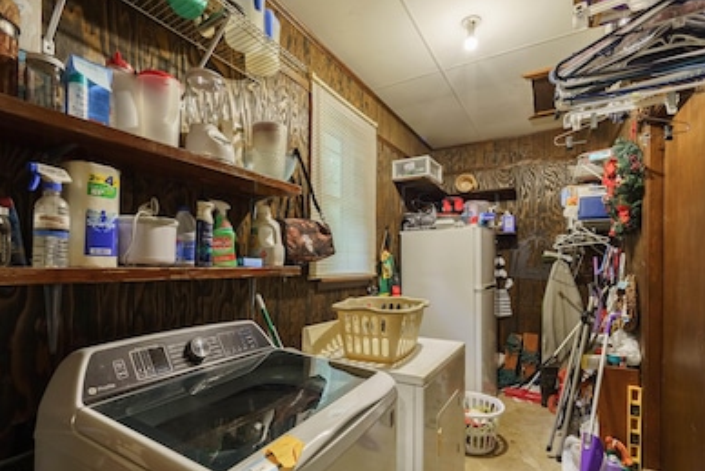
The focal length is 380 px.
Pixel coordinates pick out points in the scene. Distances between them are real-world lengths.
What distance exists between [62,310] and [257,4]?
123 cm

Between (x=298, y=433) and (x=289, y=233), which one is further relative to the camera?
(x=289, y=233)

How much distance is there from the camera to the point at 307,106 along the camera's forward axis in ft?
7.16

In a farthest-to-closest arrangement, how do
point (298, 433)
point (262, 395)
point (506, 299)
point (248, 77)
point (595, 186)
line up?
point (506, 299)
point (595, 186)
point (248, 77)
point (262, 395)
point (298, 433)

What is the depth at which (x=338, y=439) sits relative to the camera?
0.81m

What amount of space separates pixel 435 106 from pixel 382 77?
0.68 metres

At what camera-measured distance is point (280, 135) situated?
1.54 meters

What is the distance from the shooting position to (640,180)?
221cm

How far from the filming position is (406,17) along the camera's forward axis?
2.07 m

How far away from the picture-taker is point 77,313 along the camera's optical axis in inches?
43.4

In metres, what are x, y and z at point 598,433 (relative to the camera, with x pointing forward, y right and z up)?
(2.02, 1.42, -1.14)

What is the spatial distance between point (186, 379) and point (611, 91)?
58.5 inches

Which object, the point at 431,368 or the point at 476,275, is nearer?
the point at 431,368

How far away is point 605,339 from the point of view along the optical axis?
2.13 metres

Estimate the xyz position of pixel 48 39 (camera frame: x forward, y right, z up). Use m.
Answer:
(1.05, -0.78, 0.50)

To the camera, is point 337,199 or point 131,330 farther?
point 337,199

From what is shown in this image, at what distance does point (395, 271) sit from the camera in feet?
11.1

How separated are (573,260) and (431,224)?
1.32m

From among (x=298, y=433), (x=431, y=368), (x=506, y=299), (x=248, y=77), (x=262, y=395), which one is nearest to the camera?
(x=298, y=433)

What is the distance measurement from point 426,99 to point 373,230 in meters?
1.13

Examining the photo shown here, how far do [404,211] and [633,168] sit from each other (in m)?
1.87

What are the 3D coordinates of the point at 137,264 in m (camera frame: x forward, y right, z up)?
(1.05, -0.58, -0.09)

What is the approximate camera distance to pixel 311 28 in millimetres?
2184
